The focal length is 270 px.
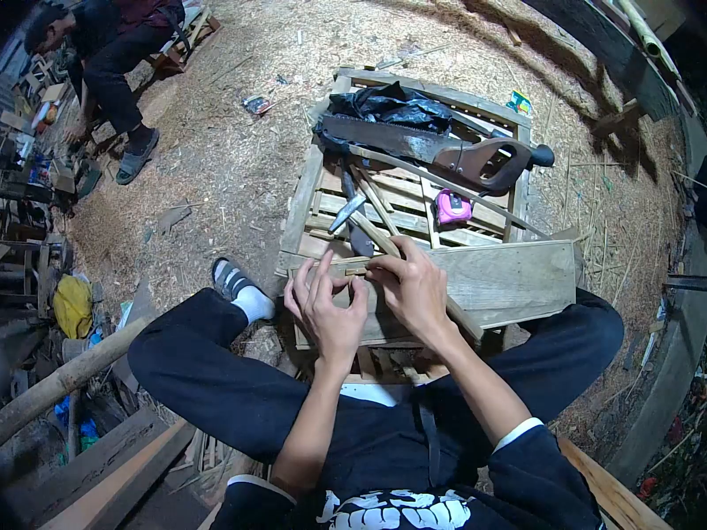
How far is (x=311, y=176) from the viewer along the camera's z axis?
42.8 cm

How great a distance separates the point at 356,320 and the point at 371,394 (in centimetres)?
24.1

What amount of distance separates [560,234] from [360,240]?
74.7cm

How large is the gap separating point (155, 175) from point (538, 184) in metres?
1.45

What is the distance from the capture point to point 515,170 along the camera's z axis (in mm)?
385

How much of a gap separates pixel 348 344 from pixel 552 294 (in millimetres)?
357

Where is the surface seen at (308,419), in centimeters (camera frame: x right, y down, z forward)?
(-6.3, 21.4, 33.2)

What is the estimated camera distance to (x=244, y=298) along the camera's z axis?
2.282 ft

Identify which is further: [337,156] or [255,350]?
[255,350]

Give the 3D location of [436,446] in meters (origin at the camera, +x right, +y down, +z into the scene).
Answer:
(0.137, 0.298, 0.361)

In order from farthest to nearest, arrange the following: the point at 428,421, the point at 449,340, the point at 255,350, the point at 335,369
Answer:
the point at 255,350 > the point at 428,421 > the point at 335,369 > the point at 449,340

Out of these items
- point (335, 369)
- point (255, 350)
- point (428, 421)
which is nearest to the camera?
point (335, 369)

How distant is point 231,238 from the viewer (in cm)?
83.6

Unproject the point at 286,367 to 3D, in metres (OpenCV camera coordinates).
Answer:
(-0.204, 0.308, 0.768)

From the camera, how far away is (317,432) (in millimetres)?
329

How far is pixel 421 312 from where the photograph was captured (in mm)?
324

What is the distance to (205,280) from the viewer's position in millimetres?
825

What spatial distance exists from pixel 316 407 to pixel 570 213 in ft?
3.43

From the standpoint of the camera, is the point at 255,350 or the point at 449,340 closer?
the point at 449,340

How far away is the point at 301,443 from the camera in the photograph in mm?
321

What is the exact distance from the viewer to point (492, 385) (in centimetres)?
29.4

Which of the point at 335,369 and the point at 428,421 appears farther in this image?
the point at 428,421

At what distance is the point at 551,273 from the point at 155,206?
1.22 meters
